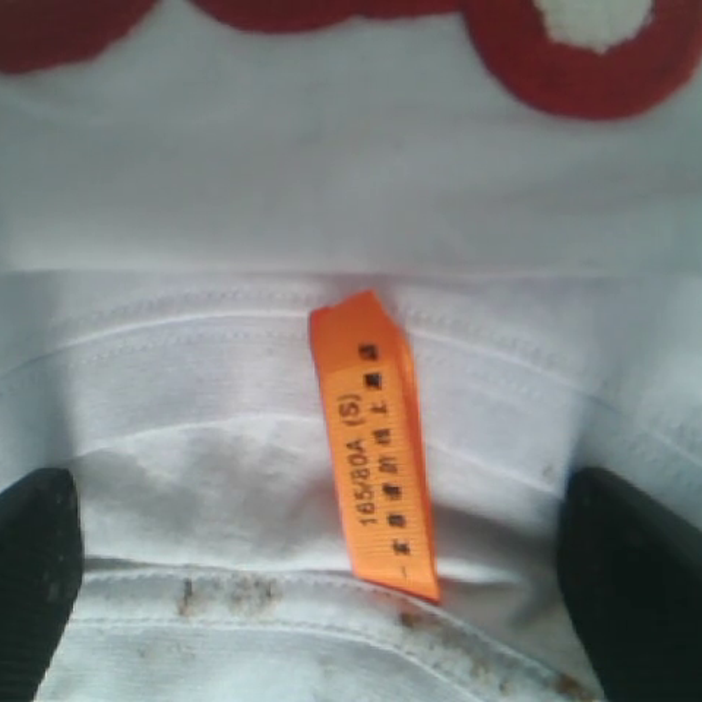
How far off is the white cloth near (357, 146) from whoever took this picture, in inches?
4.3 in.
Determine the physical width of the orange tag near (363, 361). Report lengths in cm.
1.3 cm.
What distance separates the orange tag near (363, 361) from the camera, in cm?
10.4 cm.
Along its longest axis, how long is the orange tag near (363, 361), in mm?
48 mm.
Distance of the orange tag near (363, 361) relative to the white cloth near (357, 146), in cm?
3.2 cm.
